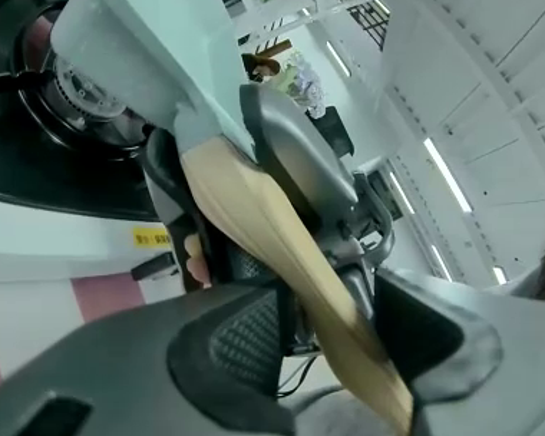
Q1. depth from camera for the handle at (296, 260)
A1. 0.09 m or so.

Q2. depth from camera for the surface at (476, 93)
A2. 1.38 m or so.

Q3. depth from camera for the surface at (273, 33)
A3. 1.08 m or so.

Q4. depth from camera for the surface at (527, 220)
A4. 1.52 m or so.

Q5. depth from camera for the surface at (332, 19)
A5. 3.39 m or so.

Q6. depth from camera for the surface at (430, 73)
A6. 1.90 m or so.

